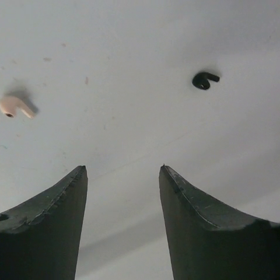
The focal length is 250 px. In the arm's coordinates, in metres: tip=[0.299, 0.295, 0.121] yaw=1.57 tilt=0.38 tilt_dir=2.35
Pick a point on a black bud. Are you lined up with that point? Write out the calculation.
Black bud: pixel (205, 79)
Where the gripper would land: (92, 95)
Error right in the image ≈ 0.109 m
Error up in the image ≈ 0.008 m
Image right, in the arm's axes = (cos(yaw), sin(yaw)) = (cos(1.57), sin(1.57)) = (0.001, 1.000)
Image up, in the arm's axes = (-sin(yaw), cos(yaw)) = (-1.000, 0.001)
Move = error right * image right + error up * image up = 0.109 * (0.001, 1.000) + 0.008 * (-1.000, 0.001) = (-0.008, 0.109) m
New position = tip + move = (0.299, 0.295) + (-0.008, 0.109) = (0.291, 0.404) m
Length of the move = sqrt((-0.008)^2 + 0.109^2) = 0.109 m
Lined up (within 0.02 m)? 0.109 >= 0.02, so no
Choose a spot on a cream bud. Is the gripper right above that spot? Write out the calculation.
Cream bud: pixel (15, 106)
Where the gripper would land: (92, 95)
Error right in the image ≈ -0.067 m
Error up in the image ≈ -0.001 m
Image right, in the arm's axes = (cos(yaw), sin(yaw)) = (cos(1.57), sin(1.57)) = (0.001, 1.000)
Image up, in the arm's axes = (-sin(yaw), cos(yaw)) = (-1.000, 0.001)
Move = error right * image right + error up * image up = -0.067 * (0.001, 1.000) + (-0.001) * (-1.000, 0.001) = (0.001, -0.067) m
New position = tip + move = (0.299, 0.295) + (0.001, -0.067) = (0.300, 0.228) m
Length of the move = sqrt(0.001^2 + (-0.067)^2) = 0.067 m
Lined up (within 0.02 m)? 0.067 >= 0.02, so no
